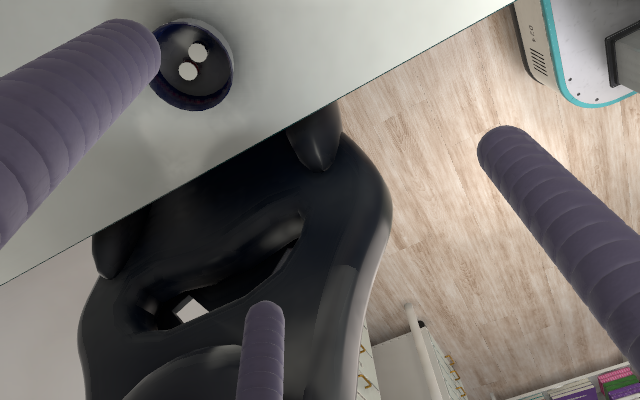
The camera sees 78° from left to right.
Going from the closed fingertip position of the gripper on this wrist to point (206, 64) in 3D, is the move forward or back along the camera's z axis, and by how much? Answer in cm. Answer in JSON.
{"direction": "forward", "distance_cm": 30.1}

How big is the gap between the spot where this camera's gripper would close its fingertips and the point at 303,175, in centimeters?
37.9

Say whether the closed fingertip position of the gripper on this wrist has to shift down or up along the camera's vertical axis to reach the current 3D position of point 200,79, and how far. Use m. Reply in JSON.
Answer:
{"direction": "up", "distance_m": 0.132}

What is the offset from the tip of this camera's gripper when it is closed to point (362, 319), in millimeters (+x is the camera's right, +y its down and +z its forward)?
(48, 126, 258)

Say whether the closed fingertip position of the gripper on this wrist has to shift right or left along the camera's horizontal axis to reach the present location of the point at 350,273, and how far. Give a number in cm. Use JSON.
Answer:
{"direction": "right", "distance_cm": 3.6}

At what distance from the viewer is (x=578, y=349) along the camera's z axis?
218.0 cm

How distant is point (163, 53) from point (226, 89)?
0.266 feet

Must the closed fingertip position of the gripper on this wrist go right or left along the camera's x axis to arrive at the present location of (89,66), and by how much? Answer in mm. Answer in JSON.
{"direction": "left", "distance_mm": 38}

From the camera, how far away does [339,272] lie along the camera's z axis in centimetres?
39.2

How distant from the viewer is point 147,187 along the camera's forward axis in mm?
533

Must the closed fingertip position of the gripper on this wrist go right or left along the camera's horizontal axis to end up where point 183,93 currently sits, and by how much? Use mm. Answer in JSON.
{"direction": "left", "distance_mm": 150}

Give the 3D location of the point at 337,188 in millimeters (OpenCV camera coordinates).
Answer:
(21, -14, 469)

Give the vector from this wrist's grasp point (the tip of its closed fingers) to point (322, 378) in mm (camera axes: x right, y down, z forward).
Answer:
(7, 155, 190)

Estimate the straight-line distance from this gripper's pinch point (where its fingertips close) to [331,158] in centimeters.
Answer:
36.3

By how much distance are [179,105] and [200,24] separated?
0.289ft

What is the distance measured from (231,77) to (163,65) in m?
0.085

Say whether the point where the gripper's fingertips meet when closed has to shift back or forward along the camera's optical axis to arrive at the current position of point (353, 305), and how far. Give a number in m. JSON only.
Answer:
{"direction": "forward", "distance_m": 0.245}

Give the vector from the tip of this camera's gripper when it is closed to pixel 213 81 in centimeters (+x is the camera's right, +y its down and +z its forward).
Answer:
(-11.7, -13.0, 31.2)

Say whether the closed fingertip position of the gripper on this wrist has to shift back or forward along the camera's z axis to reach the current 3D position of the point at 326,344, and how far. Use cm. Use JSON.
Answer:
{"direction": "forward", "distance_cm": 20.9}

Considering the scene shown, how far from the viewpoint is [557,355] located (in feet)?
7.224
